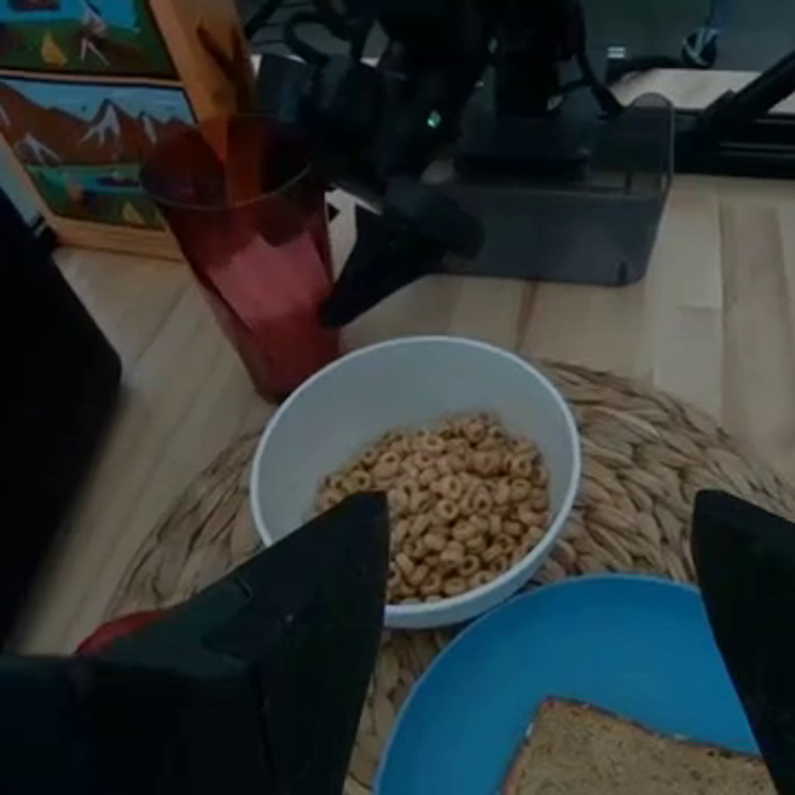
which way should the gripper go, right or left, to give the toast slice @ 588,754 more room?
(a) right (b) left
b
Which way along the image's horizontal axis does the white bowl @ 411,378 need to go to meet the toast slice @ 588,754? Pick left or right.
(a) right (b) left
a
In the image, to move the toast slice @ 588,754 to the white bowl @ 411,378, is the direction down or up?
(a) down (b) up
b
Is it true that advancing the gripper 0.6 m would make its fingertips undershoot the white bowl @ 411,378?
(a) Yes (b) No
b
